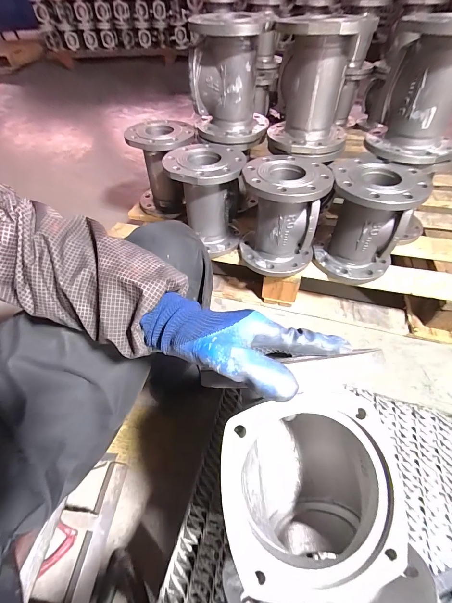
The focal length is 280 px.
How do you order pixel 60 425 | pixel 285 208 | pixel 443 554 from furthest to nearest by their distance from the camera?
pixel 285 208
pixel 443 554
pixel 60 425

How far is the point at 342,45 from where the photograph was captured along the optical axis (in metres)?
0.525

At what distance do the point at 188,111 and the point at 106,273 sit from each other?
221.5cm

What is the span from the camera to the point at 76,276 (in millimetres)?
263

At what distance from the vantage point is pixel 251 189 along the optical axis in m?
0.586

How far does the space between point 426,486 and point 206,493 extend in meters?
0.320

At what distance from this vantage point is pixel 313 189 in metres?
0.553

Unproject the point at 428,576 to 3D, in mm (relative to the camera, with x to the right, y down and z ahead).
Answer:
(182, 247, 249)

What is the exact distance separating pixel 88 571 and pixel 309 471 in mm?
447

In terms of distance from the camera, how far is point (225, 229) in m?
0.768

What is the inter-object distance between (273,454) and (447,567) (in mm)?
265

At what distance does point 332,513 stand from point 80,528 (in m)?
0.456

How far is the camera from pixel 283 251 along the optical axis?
69.9cm

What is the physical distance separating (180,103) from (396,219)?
2.021 meters

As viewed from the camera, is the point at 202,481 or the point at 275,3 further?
the point at 275,3

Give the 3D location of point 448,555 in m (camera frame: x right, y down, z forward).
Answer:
(0.284, 0.324, 0.354)

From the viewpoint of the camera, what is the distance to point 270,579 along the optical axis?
225 millimetres

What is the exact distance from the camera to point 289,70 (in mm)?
661

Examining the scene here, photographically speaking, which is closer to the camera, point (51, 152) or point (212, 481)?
point (212, 481)

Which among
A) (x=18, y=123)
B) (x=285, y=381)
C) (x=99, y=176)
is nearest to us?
(x=285, y=381)

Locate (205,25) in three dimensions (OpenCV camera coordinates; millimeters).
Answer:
(-44, -575, 575)

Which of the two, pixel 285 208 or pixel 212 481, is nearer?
pixel 212 481

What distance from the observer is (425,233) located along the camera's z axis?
31.56 inches
